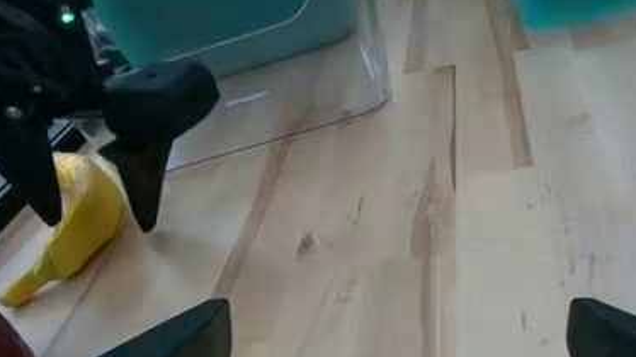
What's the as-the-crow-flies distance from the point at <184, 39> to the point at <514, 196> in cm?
38.5 cm.
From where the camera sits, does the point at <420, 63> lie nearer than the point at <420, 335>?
No.
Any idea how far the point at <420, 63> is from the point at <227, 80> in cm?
20.7 cm.
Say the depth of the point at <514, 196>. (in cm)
28.7 cm.
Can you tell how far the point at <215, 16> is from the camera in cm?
54.3 cm.
